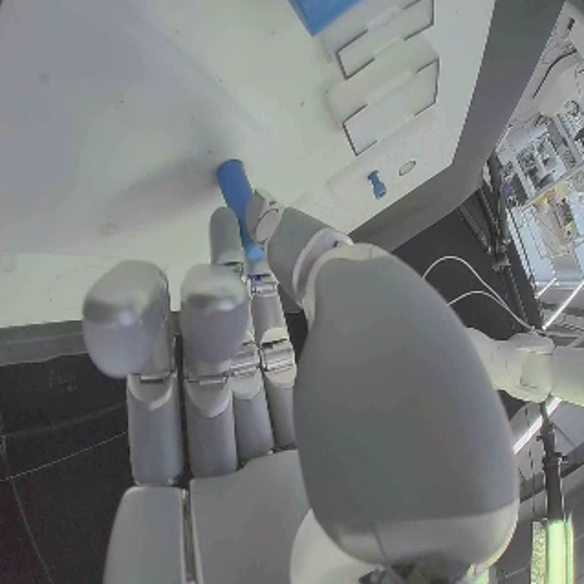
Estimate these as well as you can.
When you look at this photo, can you tell me which of the two, pixel column 141, row 249 or pixel column 363, row 174, is positioned farther away from the camera that took it?
[A] pixel column 363, row 174
[B] pixel column 141, row 249
Answer: [A]
depth from camera for pixel column 209, row 74
[A] 90 mm
[B] 54 mm
Answer: [A]
What is the distance between the camera and pixel column 297, row 35?
[A] 369 mm
[B] 90 mm
[C] 182 mm
Answer: [B]
